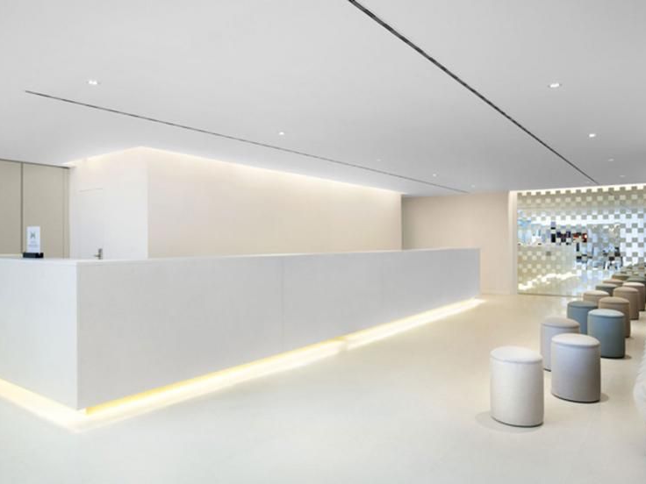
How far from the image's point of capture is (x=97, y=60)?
399 cm

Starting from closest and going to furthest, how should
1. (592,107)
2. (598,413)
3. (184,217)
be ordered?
(598,413)
(592,107)
(184,217)

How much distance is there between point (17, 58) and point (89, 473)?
3.28 meters

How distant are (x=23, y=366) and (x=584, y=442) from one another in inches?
204

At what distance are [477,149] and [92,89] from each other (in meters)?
5.85

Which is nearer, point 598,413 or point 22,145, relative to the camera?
point 598,413

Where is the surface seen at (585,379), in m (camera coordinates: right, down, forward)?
(2.57, 1.34, 4.84)

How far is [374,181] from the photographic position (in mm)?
12194

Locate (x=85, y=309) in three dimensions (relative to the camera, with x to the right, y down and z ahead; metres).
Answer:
(-2.11, 0.60, 4.25)

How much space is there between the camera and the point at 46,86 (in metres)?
4.56

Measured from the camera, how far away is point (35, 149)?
7.50 metres

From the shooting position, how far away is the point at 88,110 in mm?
5385

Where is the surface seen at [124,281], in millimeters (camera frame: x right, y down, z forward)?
(-1884, 370, 4549)

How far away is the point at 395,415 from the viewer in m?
4.44

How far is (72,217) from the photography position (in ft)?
30.1

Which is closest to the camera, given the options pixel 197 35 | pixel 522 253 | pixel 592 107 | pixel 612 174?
pixel 197 35

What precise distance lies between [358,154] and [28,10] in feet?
19.4

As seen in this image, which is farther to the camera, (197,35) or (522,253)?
(522,253)

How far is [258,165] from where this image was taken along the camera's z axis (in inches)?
367

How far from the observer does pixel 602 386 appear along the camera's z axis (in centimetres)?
542

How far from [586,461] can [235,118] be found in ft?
15.9

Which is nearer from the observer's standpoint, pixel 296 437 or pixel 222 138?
pixel 296 437

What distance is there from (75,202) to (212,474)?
24.2ft
